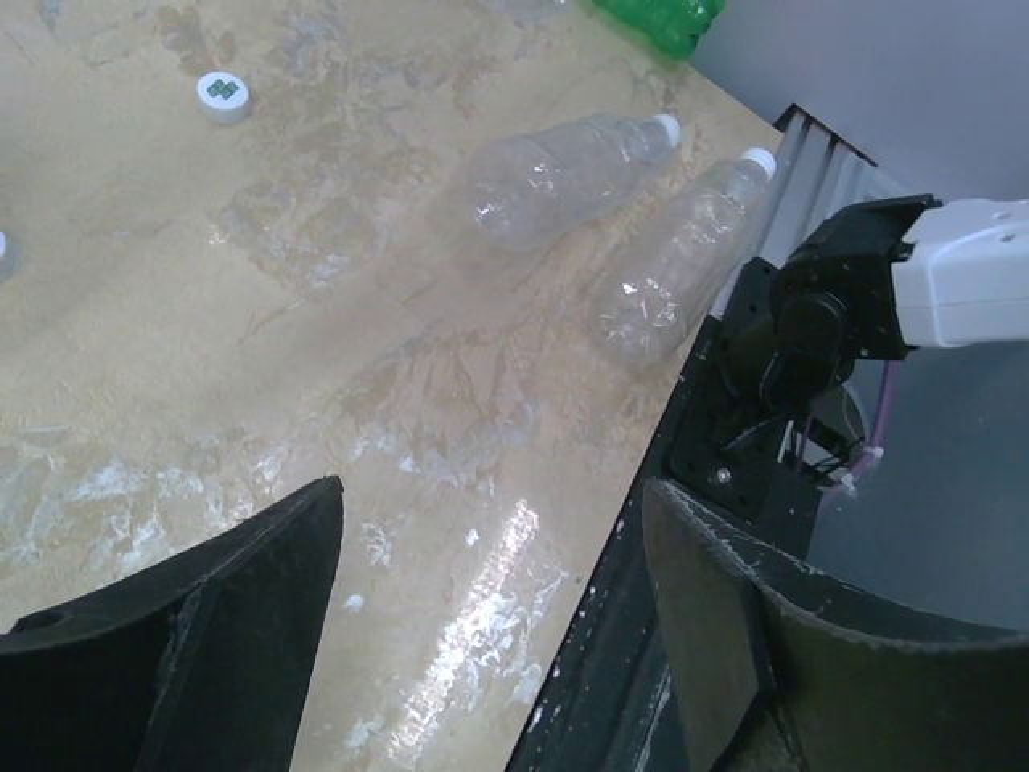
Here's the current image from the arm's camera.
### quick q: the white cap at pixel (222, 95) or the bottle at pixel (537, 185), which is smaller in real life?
the white cap

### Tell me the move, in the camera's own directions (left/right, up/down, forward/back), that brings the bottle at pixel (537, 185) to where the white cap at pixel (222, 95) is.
0.191 m to the left, 0.067 m up and 0.034 m forward

